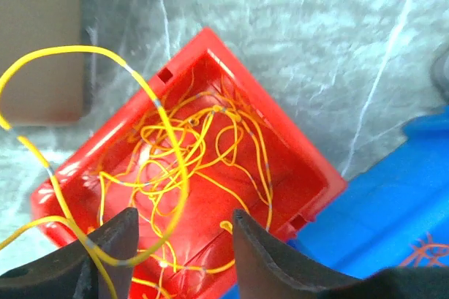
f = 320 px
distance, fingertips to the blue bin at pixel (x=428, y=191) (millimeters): 123
